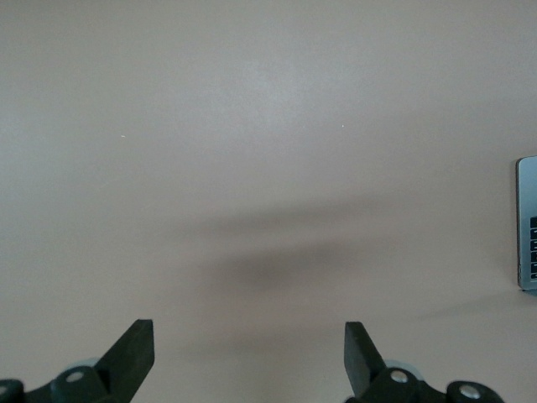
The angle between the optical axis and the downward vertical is 9 deg.
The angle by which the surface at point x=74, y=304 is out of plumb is 90 deg.
